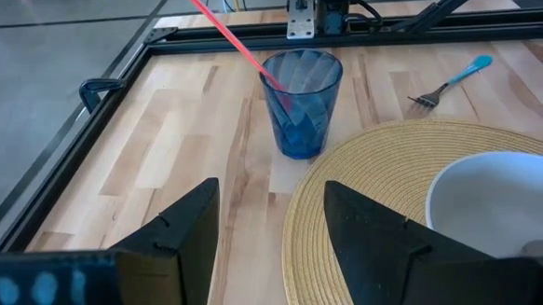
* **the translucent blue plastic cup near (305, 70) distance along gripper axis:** 26.7 centimeters
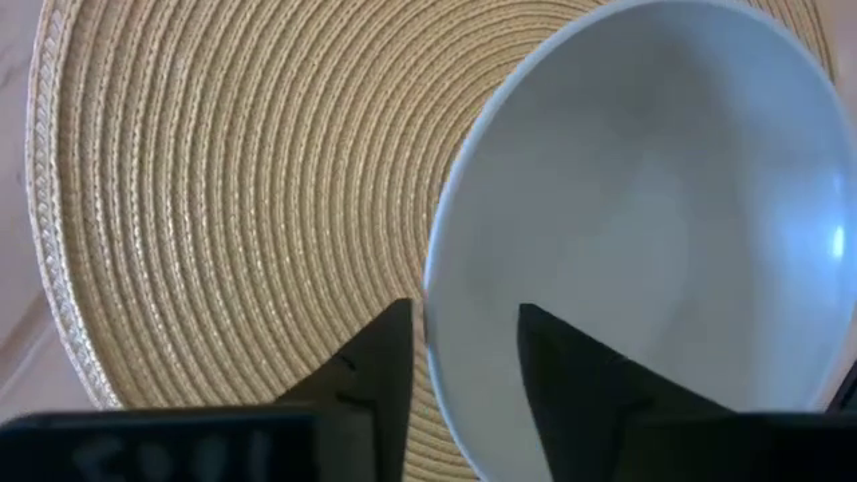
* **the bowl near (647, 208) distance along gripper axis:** 9.5 centimeters
